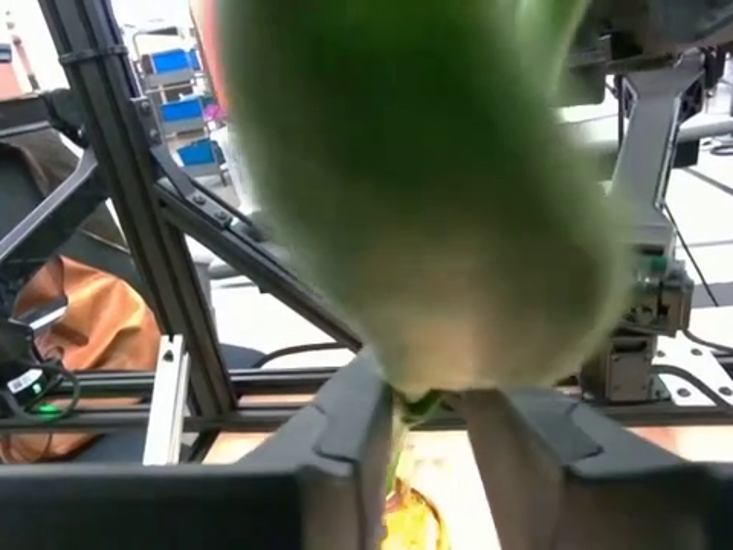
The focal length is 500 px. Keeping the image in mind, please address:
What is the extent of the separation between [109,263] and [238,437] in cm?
85.8

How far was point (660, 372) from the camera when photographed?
368 millimetres

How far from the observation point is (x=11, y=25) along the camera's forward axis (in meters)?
3.246

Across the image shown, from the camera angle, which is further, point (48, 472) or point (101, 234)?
point (101, 234)

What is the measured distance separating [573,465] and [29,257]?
0.586m

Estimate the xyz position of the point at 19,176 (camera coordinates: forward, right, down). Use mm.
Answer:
(1018, -708, -201)

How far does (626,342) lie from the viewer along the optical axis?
375mm

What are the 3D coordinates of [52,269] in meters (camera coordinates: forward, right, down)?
(1.062, -0.668, -0.011)

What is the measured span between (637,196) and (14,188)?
1.126 meters

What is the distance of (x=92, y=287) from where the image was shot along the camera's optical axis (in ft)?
3.544

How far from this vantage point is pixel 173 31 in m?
4.531

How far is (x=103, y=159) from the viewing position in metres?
0.363

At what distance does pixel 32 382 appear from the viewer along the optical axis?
1.719 feet

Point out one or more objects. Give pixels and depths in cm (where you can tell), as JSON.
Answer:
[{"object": "stem", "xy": [393, 460]}, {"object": "vase", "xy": [413, 521], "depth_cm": 23.1}, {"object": "blurred green leaf", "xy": [405, 184]}]

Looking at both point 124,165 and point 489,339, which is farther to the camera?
point 124,165

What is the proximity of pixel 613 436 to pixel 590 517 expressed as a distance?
11 millimetres

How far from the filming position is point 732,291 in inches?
83.03

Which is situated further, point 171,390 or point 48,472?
point 171,390
